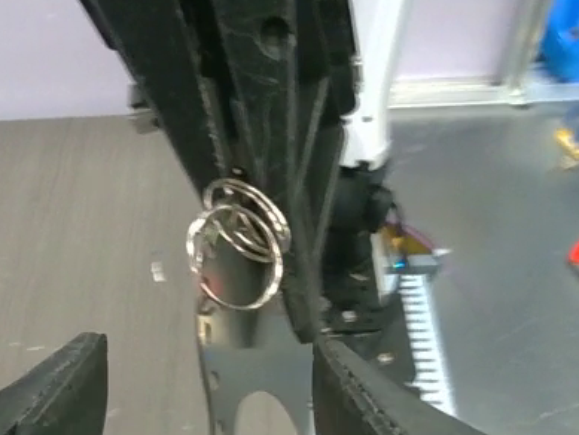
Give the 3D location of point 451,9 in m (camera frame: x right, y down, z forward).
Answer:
(0.197, -0.255, 0.844)

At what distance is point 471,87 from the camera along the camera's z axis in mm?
908

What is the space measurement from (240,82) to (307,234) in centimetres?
4.4

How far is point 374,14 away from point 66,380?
453 millimetres

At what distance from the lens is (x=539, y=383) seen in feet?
1.951

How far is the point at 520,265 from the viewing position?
0.693 m

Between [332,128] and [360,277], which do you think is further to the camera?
[360,277]

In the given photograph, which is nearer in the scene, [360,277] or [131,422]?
[131,422]

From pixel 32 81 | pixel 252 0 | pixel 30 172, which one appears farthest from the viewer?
pixel 32 81

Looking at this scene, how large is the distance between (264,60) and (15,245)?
64.0 cm

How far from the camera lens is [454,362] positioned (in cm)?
60.9

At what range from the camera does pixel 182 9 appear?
0.500 ft

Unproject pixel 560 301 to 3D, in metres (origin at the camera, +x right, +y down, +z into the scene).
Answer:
(0.264, 0.084, 0.660)

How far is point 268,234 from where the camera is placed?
16.1 centimetres

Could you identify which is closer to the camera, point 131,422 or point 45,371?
point 45,371

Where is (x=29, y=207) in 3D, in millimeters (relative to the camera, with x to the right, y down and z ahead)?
(-318, -12, 757)

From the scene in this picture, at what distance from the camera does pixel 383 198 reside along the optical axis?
0.586m

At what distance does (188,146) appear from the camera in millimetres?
164

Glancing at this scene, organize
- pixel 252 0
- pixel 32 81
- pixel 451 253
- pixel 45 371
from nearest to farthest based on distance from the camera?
1. pixel 45 371
2. pixel 252 0
3. pixel 451 253
4. pixel 32 81

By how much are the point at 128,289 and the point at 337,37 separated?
0.527 m

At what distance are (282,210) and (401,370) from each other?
1.553 ft

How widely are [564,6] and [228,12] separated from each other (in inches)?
37.21

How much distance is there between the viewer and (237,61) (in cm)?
15.7
